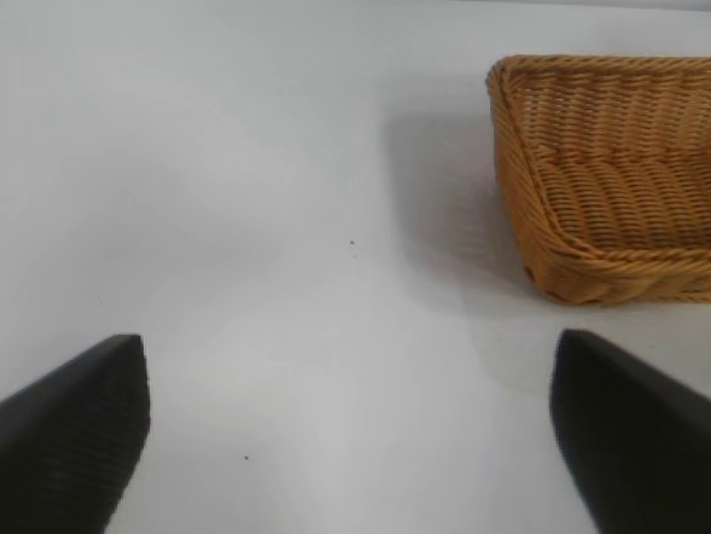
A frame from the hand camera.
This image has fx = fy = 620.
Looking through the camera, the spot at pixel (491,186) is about 50.2 centimetres away.
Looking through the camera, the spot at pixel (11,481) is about 7.9 centimetres away.
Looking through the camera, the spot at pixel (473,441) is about 37.4 centimetres away.
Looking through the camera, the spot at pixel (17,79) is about 54.4 centimetres away.
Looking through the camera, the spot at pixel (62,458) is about 9.2 centimetres away.
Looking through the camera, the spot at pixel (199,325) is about 40.9 centimetres away.
